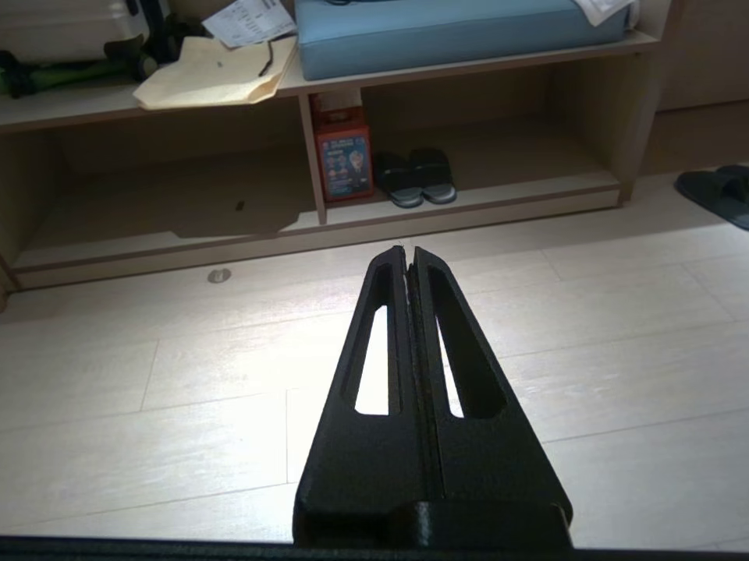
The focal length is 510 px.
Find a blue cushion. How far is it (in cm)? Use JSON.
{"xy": [363, 37], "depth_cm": 105.0}
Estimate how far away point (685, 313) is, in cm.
106.3
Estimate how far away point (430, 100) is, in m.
1.609
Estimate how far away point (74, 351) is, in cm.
113.3
